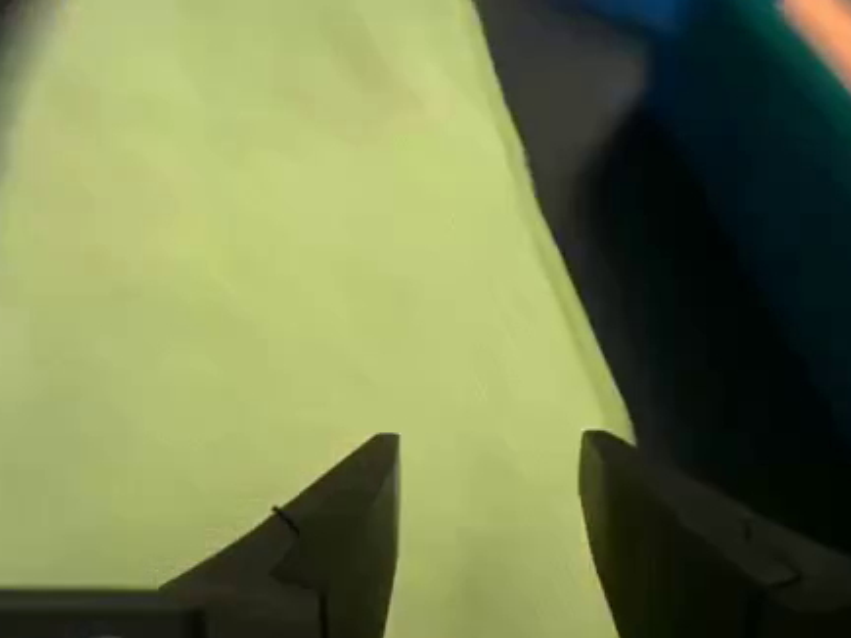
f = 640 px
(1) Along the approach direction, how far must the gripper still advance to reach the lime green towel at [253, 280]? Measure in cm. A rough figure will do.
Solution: 6
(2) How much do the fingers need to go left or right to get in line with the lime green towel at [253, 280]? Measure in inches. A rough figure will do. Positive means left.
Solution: 2
